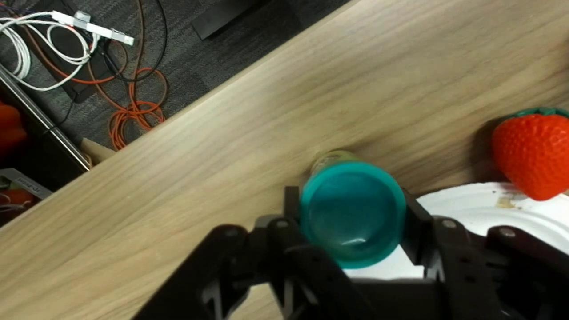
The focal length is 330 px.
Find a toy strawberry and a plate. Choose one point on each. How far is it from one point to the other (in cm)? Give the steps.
Toy strawberry: at (530, 137), depth ≈ 16.3 cm
Plate: at (489, 205), depth ≈ 19.0 cm
Difference in the image plane ≈ 3.8 cm
Depth difference = 19.0 − 16.3 = 2.7 cm
Straight-line distance = √(difference in the image plane² + depth difference²) = √(3.8² + 2.7²) = 4.7 cm
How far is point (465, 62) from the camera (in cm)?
18.7
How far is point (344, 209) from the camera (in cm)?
15.3
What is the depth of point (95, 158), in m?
1.349
